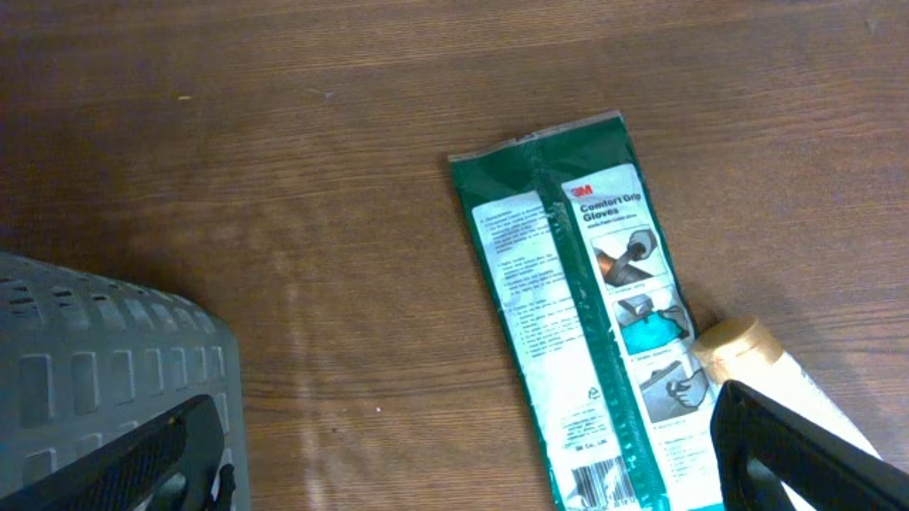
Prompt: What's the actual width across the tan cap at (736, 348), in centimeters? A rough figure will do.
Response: Just about 5 cm.

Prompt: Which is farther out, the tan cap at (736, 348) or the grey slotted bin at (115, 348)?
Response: That would be the tan cap.

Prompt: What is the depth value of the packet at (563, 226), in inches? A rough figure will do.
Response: Looks like 13 in.

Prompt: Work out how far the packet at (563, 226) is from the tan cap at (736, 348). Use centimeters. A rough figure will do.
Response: Around 14 cm.

